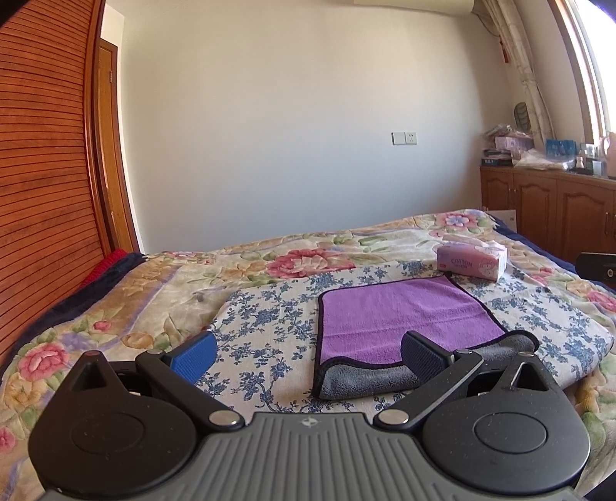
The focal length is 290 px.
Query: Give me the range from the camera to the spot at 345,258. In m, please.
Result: 0.880 m
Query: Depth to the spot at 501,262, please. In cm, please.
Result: 52.2 cm
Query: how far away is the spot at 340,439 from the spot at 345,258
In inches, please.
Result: 32.9 in
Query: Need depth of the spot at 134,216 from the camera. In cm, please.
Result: 177.7 cm
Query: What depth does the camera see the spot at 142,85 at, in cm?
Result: 147.4 cm
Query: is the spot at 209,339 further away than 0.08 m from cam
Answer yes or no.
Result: yes
